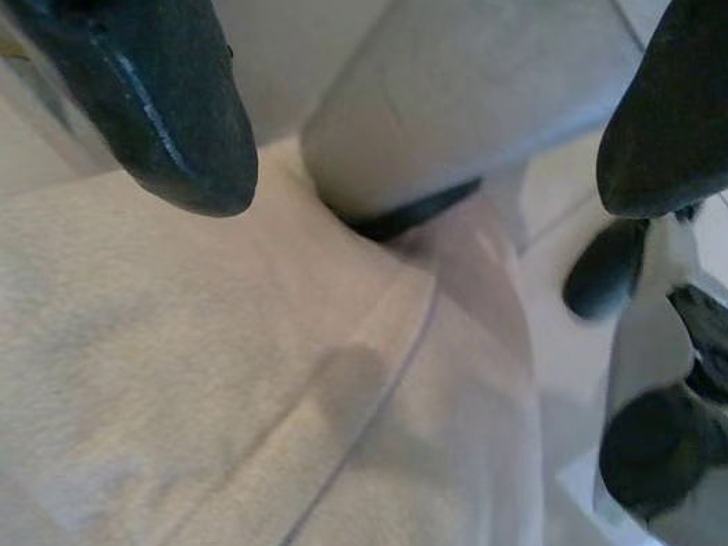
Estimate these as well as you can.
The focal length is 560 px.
[request] What's the depth of the point at (150, 106) in this frame? Report lengths in millimetres.
[reply] 66
[request] What's the depth of the point at (709, 355) in this frame? Report lengths in millimetres.
[reply] 374
[request] What's the depth of the point at (662, 431) in this frame? Report lengths in millimetres.
[reply] 328
[request] What's the depth of the point at (207, 173) in this frame? Report lengths in millimetres.
[reply] 82
[request] What's the depth of the point at (218, 146) in this frame? Report lengths in millimetres.
[reply] 82
[request] What's the depth of the point at (724, 446) in this frame? Report lengths in millimetres.
[reply] 307
[request] i need the depth for the point at (687, 421)
Report lengths in millimetres.
[reply] 322
[request] Give an estimate of the distance between the point at (687, 421) and the point at (207, 173). Report lengths in millimetres.
[reply] 334
